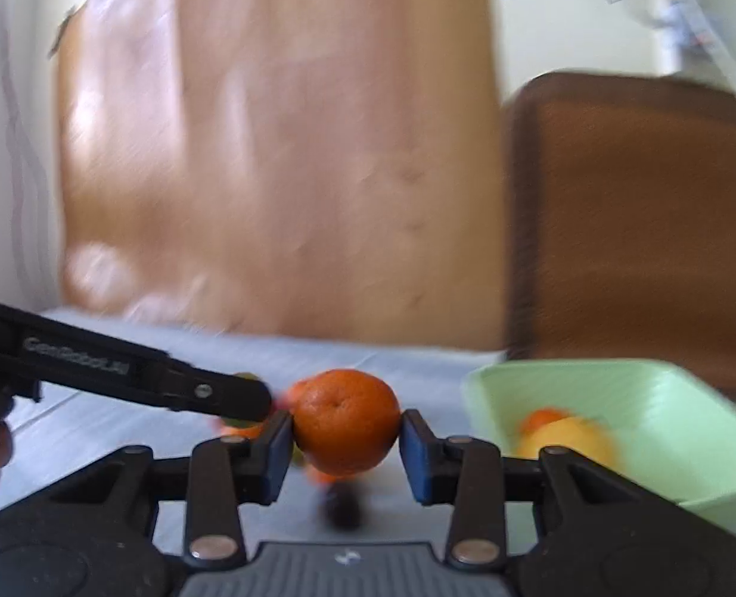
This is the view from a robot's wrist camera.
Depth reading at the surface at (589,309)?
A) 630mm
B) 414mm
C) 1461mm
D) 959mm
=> B
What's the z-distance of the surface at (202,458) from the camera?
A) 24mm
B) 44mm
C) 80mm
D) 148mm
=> C
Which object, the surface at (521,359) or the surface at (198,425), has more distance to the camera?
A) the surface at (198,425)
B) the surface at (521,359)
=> B
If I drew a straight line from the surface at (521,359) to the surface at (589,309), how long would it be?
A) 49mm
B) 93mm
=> B
